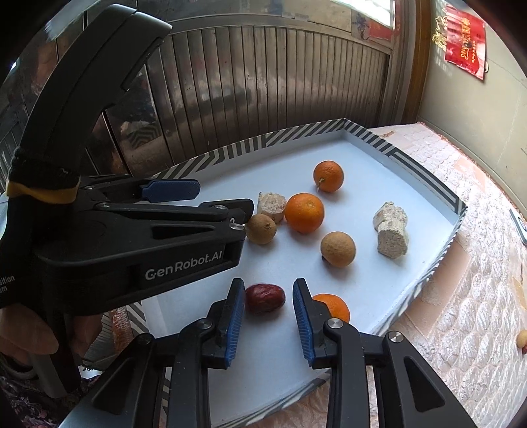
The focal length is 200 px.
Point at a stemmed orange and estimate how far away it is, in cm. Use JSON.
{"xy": [328, 176], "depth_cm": 18.5}
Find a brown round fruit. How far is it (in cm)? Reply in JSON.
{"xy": [261, 229], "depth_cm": 15.7}
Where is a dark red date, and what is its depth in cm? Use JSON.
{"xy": [265, 298], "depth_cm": 12.4}
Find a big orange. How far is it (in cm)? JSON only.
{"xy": [304, 212], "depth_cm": 15.7}
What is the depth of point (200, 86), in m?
0.24
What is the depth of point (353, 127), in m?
0.26
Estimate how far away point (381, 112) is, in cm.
48.6
